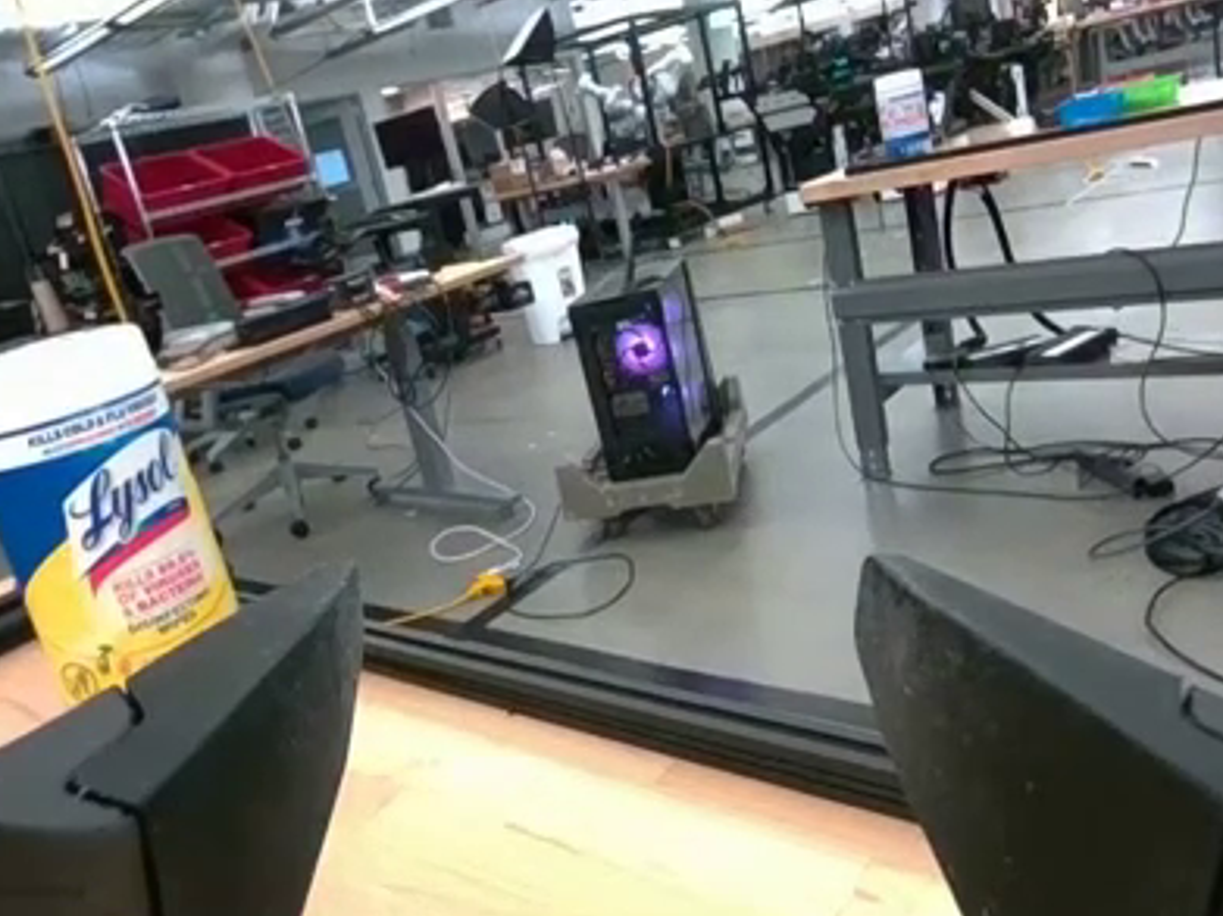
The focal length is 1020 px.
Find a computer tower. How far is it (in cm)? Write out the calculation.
Pixel: (639, 336)
Edges: (629, 290), (670, 473)
Size in the image = √((670 − 629)² + (473 − 290)²) = 188 px
Actual size ≈ 47.8 cm
Distance from the camera = focal length × actual size / size in the image = 1020 × 47.8 / 188 = 259.3 cm
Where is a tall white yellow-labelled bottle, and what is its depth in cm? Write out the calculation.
Pixel: (54, 404)
Edges: (1, 541), (188, 469)
Size in the image = √((188 − 1)² + (541 − 469)²) = 200 px
Actual size ≈ 9.8 cm
Distance from the camera = focal length × actual size / size in the image = 1020 × 9.8 / 200 = 50.0 cm
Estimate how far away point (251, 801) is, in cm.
7.4
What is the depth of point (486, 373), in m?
4.682
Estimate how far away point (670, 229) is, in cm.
485.9
